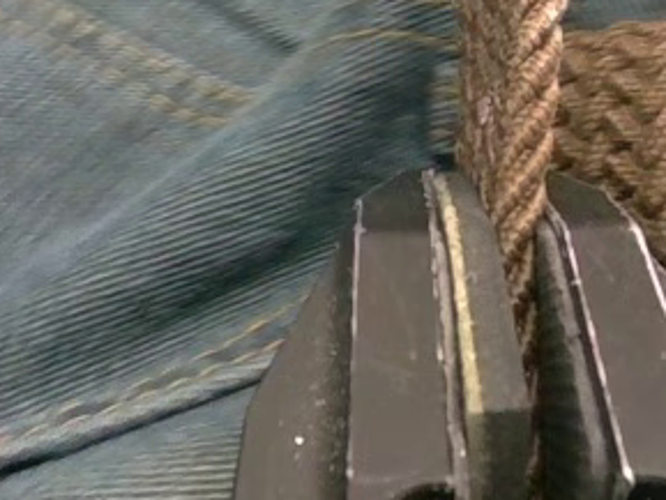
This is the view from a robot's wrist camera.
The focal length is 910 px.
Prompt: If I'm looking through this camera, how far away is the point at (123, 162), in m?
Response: 0.144 m.

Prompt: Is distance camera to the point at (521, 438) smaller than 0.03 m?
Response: No.

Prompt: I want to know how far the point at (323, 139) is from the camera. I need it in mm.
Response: 132 mm.

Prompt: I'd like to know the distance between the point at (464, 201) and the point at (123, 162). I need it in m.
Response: 0.078 m.

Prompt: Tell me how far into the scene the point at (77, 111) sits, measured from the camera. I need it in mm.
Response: 148 mm.

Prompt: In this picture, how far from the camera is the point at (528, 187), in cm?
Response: 7.6 cm.

